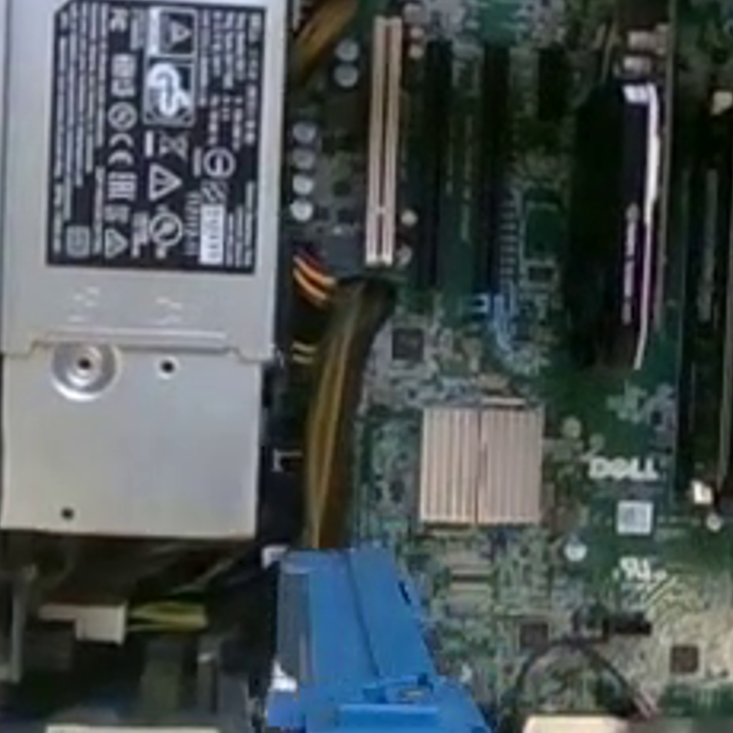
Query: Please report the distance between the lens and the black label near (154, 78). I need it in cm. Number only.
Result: 30.2
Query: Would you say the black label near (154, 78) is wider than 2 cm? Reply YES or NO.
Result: YES
